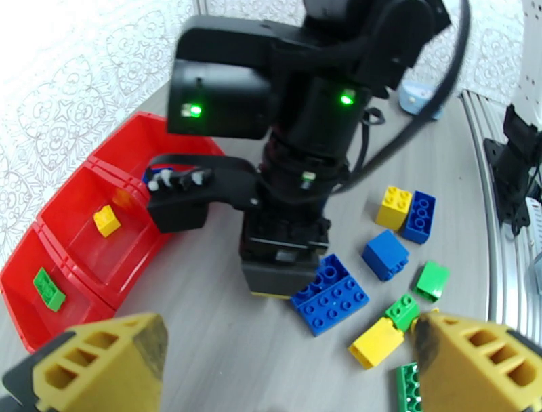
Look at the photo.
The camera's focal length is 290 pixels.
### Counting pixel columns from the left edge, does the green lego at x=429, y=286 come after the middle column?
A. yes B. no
A.

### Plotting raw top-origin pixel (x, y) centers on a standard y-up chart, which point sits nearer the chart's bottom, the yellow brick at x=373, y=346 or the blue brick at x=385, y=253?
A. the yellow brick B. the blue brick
B.

